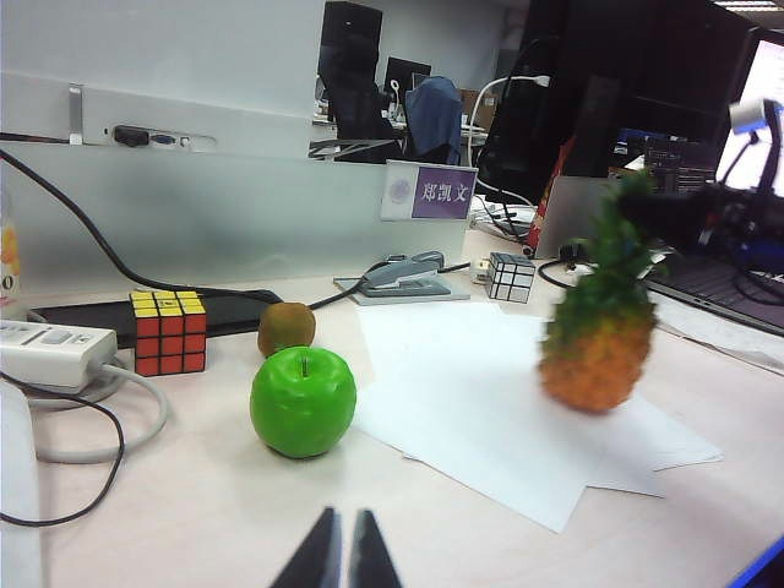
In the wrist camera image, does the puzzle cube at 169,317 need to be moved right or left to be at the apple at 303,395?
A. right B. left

A

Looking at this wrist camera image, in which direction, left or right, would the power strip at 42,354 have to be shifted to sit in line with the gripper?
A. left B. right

B

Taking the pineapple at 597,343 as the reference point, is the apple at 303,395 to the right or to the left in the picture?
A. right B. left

B

